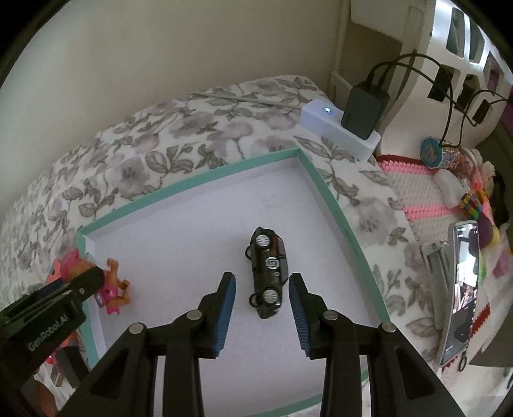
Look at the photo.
breadth of the black toy car:
29 millimeters
the white hub observed depth:
221 millimeters
longest extent of the black toy car:
70 millimeters
the black toy car vs the crocheted mat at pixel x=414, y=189 closest:
the black toy car
